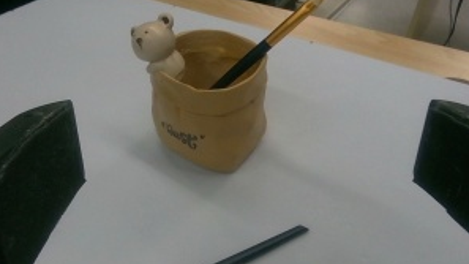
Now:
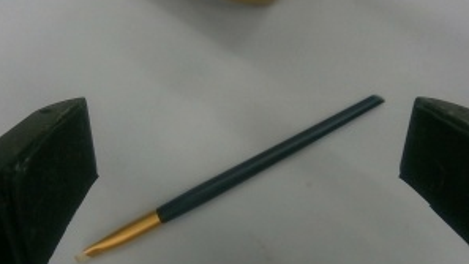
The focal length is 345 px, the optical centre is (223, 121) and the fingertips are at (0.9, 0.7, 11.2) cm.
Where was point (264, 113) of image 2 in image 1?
[223, 236]
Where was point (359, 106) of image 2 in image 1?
[291, 231]
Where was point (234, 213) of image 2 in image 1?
out of view
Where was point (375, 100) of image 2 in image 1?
[301, 228]
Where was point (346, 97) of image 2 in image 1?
[282, 226]
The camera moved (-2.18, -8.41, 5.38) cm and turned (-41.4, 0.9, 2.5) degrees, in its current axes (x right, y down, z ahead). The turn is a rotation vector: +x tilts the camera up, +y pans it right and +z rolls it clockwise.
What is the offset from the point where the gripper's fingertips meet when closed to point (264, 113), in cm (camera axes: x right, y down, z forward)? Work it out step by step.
In image 1: (223, 236)
Lens distortion: small
With the camera's turn undone = (223, 236) rotated by (41.4, -0.9, -2.5) degrees = (217, -25)
Disparity in y = -25 − 113 = -138 px
Pixels from centre = -25 − 121 = -146 px
Depth = (focal length × move down − pixels from centre × move ahead) / disparity = (345 × (-8.41) − (-146) × 5.38) / (-138) = (-2901.45 − (-785.48)) / (-138) = -2115.97 / (-138) = 15.3 cm
Right of the camera = (x − centre x) × depth / focal length = (264 − 223) × 15.3 / 345 = 1.8 cm
Down from the camera = (y − centre y) × depth / focal length = (113 − 121) × 15.3 / 345 = -0.4 cm
Offset = (right, down, depth) − fingertips = (1.8, -0.4, 15.3) − (0.9, 0.7, 11.2) = (0.9, -1.1, 4.1) cm
Would closing now pinch that exact spot? no
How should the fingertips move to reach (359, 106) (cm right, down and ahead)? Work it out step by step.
In image 1: (291, 231)
Lens distortion: small
With the camera's turn undone = (291, 231) rotated by (41.4, -0.9, -2.5) degrees = (287, -34)
Disparity in y = -34 − 106 = -140 px
Pixels from centre = -34 − 121 = -155 px
Depth = (focal length × move down − pixels from centre × move ahead) / disparity = (345 × (-8.41) − (-155) × 5.38) / (-140) = (-2901.45 − (-833.9)) / (-140) = -2067.55 / (-140) = 14.8 cm
Right of the camera = (x − centre x) × depth / focal length = (359 − 223) × 14.8 / 345 = 5.8 cm
Down from the camera = (y − centre y) × depth / focal length = (106 − 121) × 14.8 / 345 = -0.6 cm
Offset = (right, down, depth) − fingertips = (5.8, -0.6, 14.8) − (0.9, 0.7, 11.2) = (4.9, -1.3, 3.6) cm
Would closing now pinch that exact spot? no
